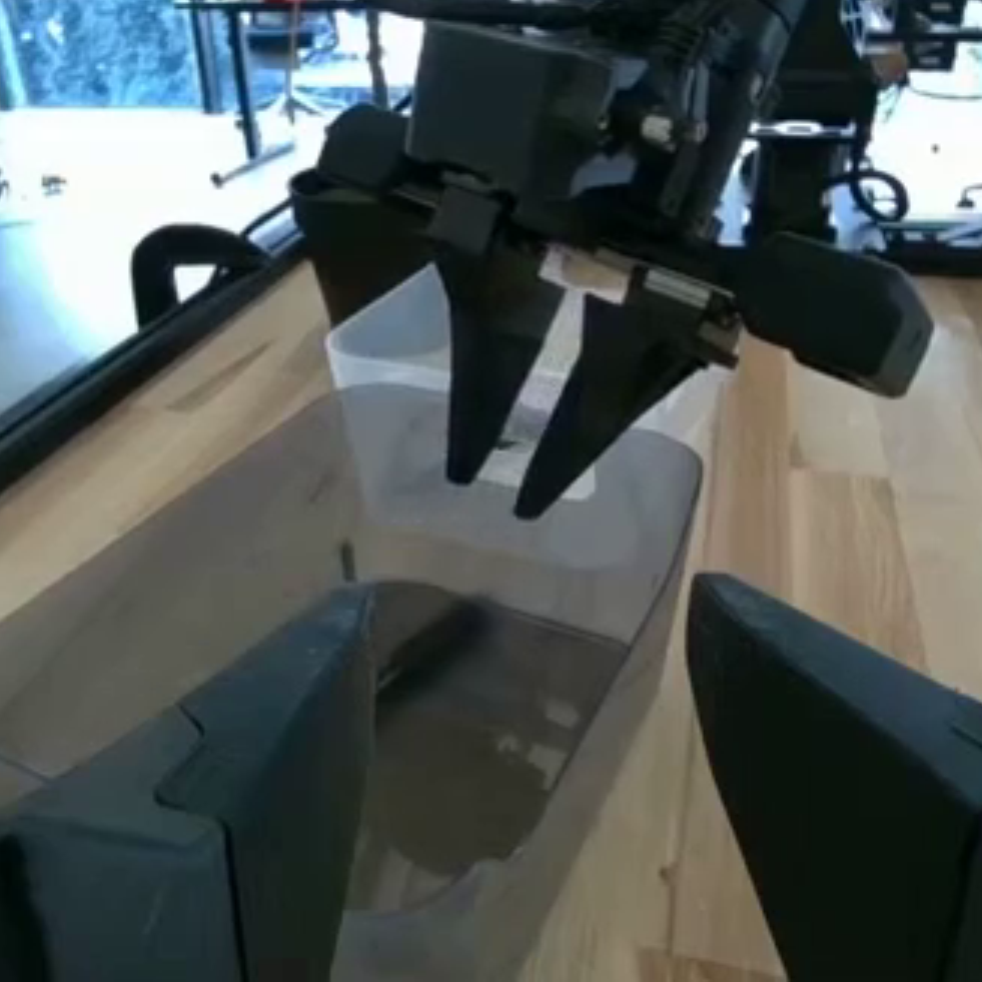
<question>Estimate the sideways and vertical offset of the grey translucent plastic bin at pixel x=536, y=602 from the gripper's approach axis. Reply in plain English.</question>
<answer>Move the gripper 2.7 centimeters right and 12.4 centimeters down.</answer>
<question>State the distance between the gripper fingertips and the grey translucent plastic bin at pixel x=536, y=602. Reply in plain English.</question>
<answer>Distance from the fingertips to the grey translucent plastic bin at pixel x=536, y=602: 26.2 centimeters.</answer>
